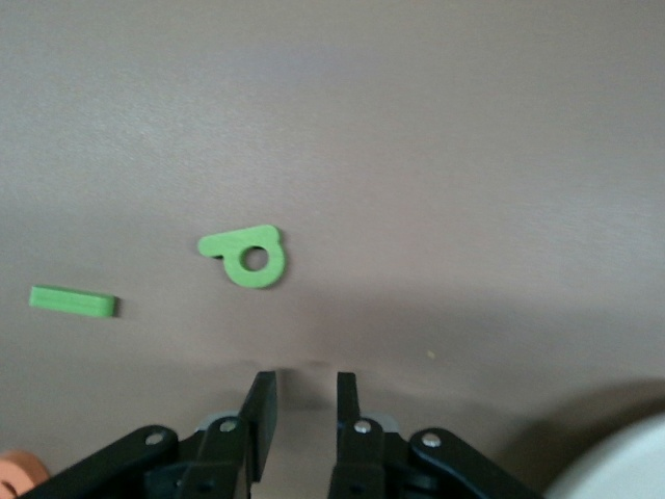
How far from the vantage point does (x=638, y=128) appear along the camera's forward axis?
16.9 cm

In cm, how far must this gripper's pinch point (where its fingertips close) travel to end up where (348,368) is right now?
2.0

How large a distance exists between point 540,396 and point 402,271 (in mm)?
81

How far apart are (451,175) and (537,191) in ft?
0.12

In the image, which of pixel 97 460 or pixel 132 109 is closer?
pixel 97 460

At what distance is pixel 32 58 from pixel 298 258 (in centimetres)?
13.7

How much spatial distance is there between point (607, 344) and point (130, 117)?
224mm

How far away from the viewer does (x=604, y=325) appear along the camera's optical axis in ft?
0.56

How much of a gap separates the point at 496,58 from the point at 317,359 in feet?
0.48

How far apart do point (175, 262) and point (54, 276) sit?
51 mm

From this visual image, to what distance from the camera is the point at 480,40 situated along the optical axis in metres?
0.17

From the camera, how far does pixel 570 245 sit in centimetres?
17.0

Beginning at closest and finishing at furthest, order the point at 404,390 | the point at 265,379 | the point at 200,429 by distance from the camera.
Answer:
the point at 200,429, the point at 265,379, the point at 404,390

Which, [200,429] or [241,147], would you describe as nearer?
[200,429]

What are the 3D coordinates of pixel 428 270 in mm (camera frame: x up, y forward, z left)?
(-8, 170, -39)

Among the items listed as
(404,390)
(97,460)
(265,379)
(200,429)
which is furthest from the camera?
(404,390)

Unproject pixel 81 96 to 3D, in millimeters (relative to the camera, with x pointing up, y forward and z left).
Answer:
(64, 165, 105)

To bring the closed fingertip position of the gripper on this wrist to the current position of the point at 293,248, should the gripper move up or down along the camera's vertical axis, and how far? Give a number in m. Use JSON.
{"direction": "up", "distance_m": 0.061}

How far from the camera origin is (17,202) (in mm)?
166

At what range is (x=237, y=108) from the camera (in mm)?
166

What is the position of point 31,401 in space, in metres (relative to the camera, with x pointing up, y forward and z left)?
(-0.064, 0.169, 0.129)

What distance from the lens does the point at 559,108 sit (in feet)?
0.55

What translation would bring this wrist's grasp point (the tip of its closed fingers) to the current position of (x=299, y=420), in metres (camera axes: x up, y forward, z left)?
(-0.013, 0.007, 0.004)

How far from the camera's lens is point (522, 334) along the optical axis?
171 mm

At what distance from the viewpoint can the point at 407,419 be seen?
172mm

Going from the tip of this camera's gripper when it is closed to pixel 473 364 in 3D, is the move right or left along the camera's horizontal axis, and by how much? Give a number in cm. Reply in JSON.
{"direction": "right", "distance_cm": 7.0}

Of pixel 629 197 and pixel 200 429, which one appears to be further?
pixel 629 197
